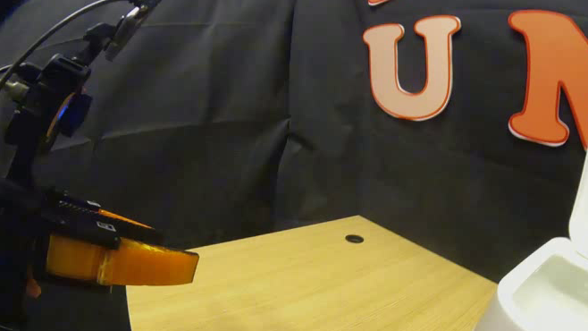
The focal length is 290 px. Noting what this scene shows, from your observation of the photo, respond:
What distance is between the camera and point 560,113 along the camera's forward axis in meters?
0.337

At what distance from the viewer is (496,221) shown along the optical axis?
49.6 centimetres

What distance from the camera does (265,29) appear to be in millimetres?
841

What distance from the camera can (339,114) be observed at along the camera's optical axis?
855 mm

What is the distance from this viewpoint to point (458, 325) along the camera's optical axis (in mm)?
360

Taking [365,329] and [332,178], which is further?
[332,178]

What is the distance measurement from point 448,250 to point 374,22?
732 millimetres

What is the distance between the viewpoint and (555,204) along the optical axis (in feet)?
1.215

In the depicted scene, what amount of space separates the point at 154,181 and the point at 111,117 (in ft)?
0.960

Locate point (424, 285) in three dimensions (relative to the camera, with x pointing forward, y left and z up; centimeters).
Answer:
(50.1, -27.1, -27.9)

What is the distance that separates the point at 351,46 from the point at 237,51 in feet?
1.132

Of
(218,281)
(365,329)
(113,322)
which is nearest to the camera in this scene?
(365,329)

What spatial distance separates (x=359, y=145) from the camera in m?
0.851

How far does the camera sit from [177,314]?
1.368 feet

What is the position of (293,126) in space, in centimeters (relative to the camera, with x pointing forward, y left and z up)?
(88.8, 0.4, 13.8)

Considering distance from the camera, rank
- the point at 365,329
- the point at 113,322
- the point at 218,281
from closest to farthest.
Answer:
1. the point at 365,329
2. the point at 218,281
3. the point at 113,322

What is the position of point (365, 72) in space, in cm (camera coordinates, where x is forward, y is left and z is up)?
(78.3, -19.1, 31.4)

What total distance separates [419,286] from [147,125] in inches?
35.68

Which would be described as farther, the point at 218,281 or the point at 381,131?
the point at 381,131

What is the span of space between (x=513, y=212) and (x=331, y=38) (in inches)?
28.84

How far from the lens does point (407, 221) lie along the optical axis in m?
0.732

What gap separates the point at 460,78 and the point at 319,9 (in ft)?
1.701
